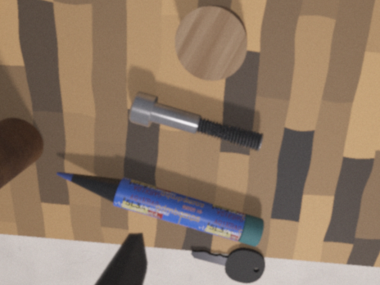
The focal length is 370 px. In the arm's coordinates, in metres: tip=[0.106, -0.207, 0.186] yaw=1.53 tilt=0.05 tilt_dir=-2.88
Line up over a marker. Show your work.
Marker: at (173, 207)
Going straight down, the gripper lands at: (263, 111)
Gap right in the picture ≈ -0.057 m
Gap up in the picture ≈ -0.054 m
Picture right, in the arm's axes = (cos(yaw), sin(yaw)) = (cos(1.53), sin(1.53)) = (0.041, 0.999)
Picture up, in the arm's axes = (-sin(yaw), cos(yaw)) = (-0.999, 0.041)
Move = gap right × picture right + gap up × picture up = -0.057 × (0.041, 0.999) + (-0.054) × (-0.999, 0.041) = (0.052, -0.059) m
Target = tip + move = (0.106, -0.207) + (0.052, -0.059) = (0.158, -0.266) m
Distance to move = √(0.052² + (-0.059)²) = 0.079 m
Lined up before moving (within 0.02 m)? 0.079 ≥ 0.02, so no
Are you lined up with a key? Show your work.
Key: at (237, 263)
Going straight down, the gripper lands at: (263, 111)
Gap right in the picture ≈ -0.020 m
Gap up in the picture ≈ -0.109 m
Picture right, in the arm's axes = (cos(yaw), sin(yaw)) = (cos(1.53), sin(1.53)) = (0.041, 0.999)
Picture up, in the arm's axes = (-sin(yaw), cos(yaw)) = (-0.999, 0.041)
Move = gap right × picture right + gap up × picture up = -0.020 × (0.041, 0.999) + (-0.109) × (-0.999, 0.041) = (0.108, -0.024) m
Target = tip + move = (0.106, -0.207) + (0.108, -0.024) = (0.214, -0.231) m
Distance to move = √(0.108² + (-0.024)²) = 0.111 m
Lined up (within 0.02 m)? 0.111 ≥ 0.02, so no
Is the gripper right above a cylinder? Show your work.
Cylinder: at (211, 43)
Going straight down, the gripper lands at: (263, 111)
Gap right in the picture ≈ -0.027 m
Gap up in the picture ≈ 0.044 m
Picture right, in the arm's axes = (cos(yaw), sin(yaw)) = (cos(1.53), sin(1.53)) = (0.041, 0.999)
Picture up, in the arm's axes = (-sin(yaw), cos(yaw)) = (-0.999, 0.041)
Move = gap right × picture right + gap up × picture up = -0.027 × (0.041, 0.999) + 0.044 × (-0.999, 0.041) = (-0.045, -0.025) m
Target = tip + move = (0.106, -0.207) + (-0.045, -0.025) = (0.061, -0.232) m
Distance to move = √((-0.045)² + (-0.025)²) = 0.051 m
Lined up (within 0.02 m)? 0.051 ≥ 0.02, so no
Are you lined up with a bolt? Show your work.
Bolt: at (189, 122)
Going straight down, the gripper lands at: (263, 111)
Gap right in the picture ≈ -0.043 m
Gap up in the picture ≈ -0.001 m
Picture right, in the arm's axes = (cos(yaw), sin(yaw)) = (cos(1.53), sin(1.53)) = (0.041, 0.999)
Picture up, in the arm's axes = (-sin(yaw), cos(yaw)) = (-0.999, 0.041)
Move = gap right × picture right + gap up × picture up = -0.043 × (0.041, 0.999) + (-0.001) × (-0.999, 0.041) = (-0.001, -0.043) m
Target = tip + move = (0.106, -0.207) + (-0.001, -0.043) = (0.105, -0.250) m
Distance to move = √((-0.001)² + (-0.043)²) = 0.043 m
Lined up (within 0.02 m)? 0.043 ≥ 0.02, so no
